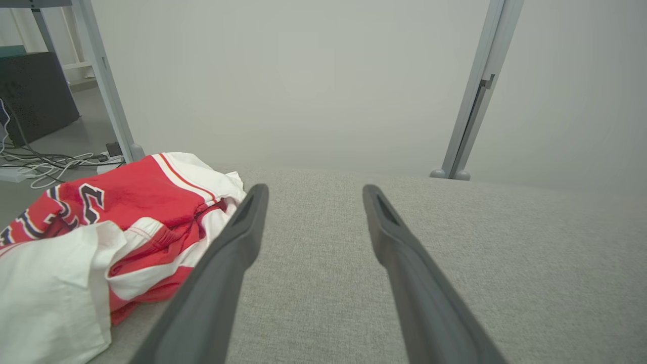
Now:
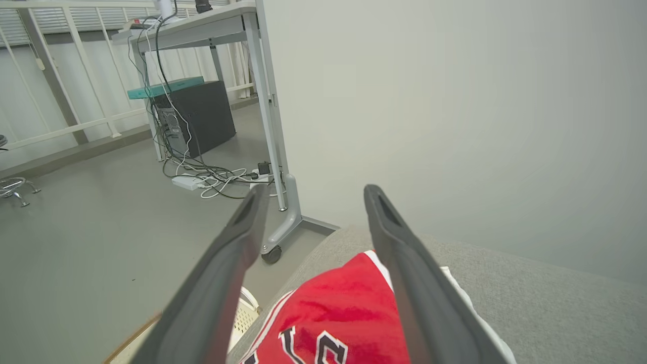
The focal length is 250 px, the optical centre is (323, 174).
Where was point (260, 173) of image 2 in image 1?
[110, 154]
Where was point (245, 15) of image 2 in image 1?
out of view
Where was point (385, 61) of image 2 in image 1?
[209, 25]
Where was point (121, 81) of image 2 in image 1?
out of view
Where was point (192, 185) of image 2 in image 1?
[18, 176]
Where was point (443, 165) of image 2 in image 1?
[272, 119]
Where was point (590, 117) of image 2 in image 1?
[357, 74]
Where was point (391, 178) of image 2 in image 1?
[235, 135]
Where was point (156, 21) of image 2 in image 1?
out of view
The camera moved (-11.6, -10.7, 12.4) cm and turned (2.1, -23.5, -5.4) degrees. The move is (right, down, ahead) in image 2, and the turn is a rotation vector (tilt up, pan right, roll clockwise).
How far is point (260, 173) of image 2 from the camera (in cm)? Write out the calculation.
Same point in image 1: (110, 154)
Lens distortion: small
With the camera's turn undone = (110, 154) rotated by (-2.1, 23.5, 5.4) degrees = (249, 155)
Parallax in y = 155 - 173 = -18 px
Pixels from centre = 155 - 174 = -19 px
Depth = (focal length * move down - pixels from centre * move ahead) / parallax = (250 * (-10.7) - (-19) * 12.4) / (-18) = (-2675 - (-235.6)) / (-18) = -2439.4 / (-18) = 135.5 cm
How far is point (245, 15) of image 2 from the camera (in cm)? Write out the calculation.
Same point in image 1: out of view, so can't triangulate
Estimated depth: about 73.3 cm
